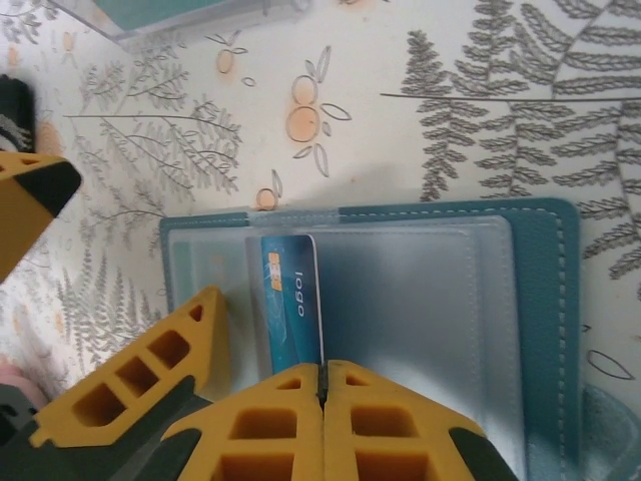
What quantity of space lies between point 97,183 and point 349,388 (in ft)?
0.652

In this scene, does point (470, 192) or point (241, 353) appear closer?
point (470, 192)

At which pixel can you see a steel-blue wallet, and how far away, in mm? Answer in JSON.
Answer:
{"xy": [422, 300], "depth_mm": 102}

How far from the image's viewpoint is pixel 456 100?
3.69 inches

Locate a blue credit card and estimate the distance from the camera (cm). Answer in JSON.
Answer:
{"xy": [290, 300], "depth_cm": 12.2}

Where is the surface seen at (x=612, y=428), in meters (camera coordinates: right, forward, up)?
(0.061, 0.082, -0.039)

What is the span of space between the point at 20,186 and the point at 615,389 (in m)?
0.206

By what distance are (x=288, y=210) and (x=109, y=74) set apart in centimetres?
13.1

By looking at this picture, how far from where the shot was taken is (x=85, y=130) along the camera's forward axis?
21.6 cm

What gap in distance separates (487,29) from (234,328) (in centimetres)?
12.3

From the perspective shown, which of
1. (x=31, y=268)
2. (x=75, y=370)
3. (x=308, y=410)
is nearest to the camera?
(x=308, y=410)

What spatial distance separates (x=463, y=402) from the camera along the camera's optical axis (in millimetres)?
98

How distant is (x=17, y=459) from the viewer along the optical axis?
0.094 meters

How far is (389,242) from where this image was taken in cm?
10.7

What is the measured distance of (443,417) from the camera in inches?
2.61

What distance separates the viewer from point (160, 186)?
178 mm

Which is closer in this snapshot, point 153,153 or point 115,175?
point 153,153

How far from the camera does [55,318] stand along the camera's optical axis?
0.963ft

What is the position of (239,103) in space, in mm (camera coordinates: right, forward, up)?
(-29, 139, 48)
